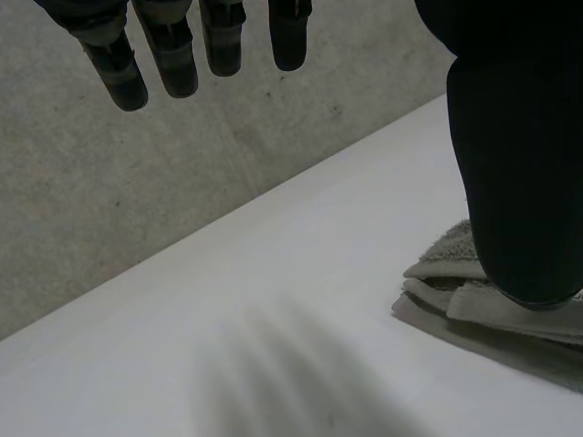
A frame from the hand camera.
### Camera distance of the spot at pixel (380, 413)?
20.5 cm, roughly.

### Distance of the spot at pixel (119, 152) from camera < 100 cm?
yes

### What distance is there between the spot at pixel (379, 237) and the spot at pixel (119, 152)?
Just about 44.7 cm.

